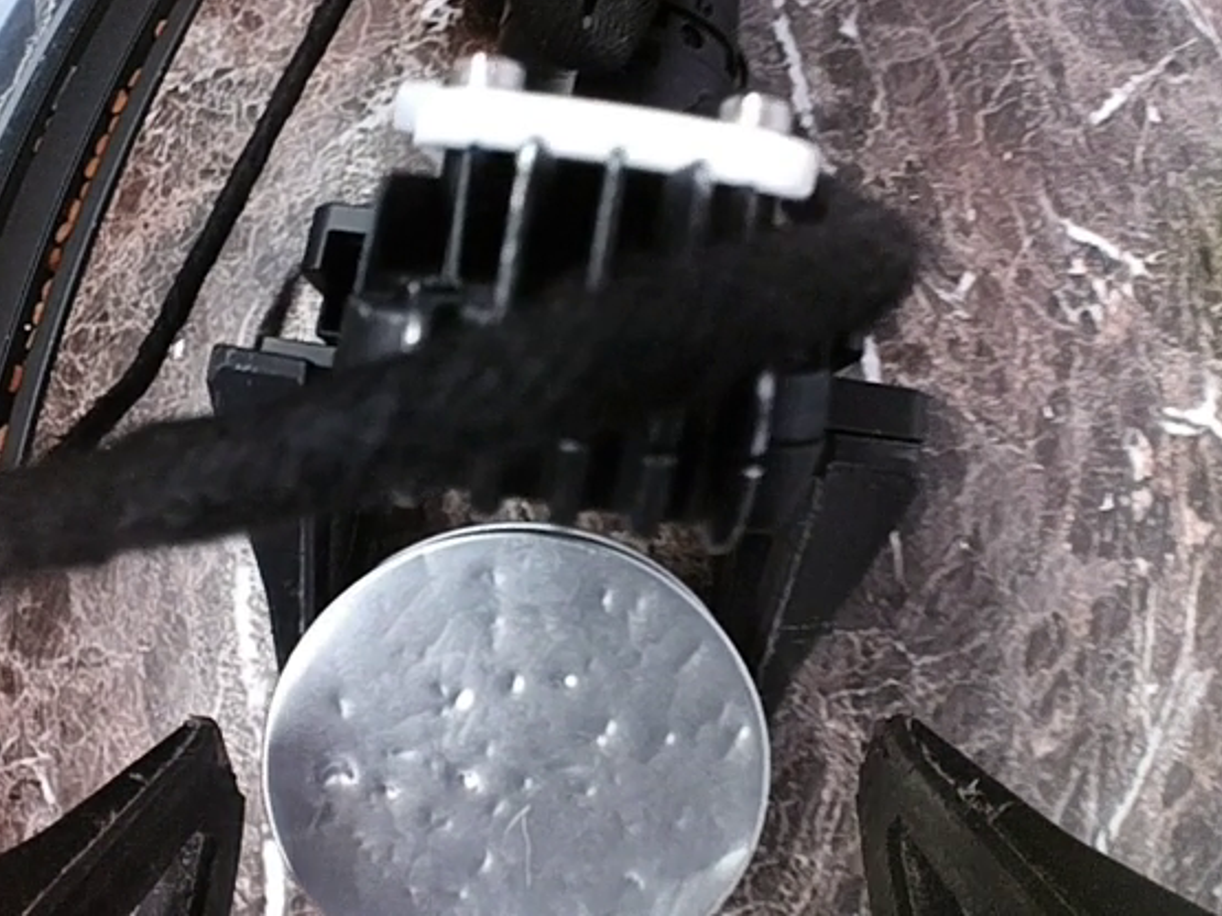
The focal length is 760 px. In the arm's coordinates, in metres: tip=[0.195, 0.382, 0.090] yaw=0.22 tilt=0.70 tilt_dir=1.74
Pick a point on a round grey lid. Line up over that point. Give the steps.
Round grey lid: pixel (516, 723)
Where the gripper would land: (547, 749)
Error right in the image: about -0.004 m
Error up in the image: about 0.005 m
Image right, in the arm's axes = (cos(yaw), sin(yaw)) = (cos(0.22), sin(0.22)) = (0.976, 0.218)
Image up, in the arm's axes = (-sin(yaw), cos(yaw)) = (-0.218, 0.976)
Move = error right * image right + error up * image up = -0.004 * (0.976, 0.218) + 0.005 * (-0.218, 0.976) = (-0.005, 0.004) m
Goal = tip + move = (0.195, 0.382) + (-0.005, 0.004) = (0.190, 0.386) m
Length of the move = sqrt((-0.005)^2 + 0.004^2) = 0.006 m
Lined up before the move (within 0.02 m)? 0.006 < 0.02, so yes
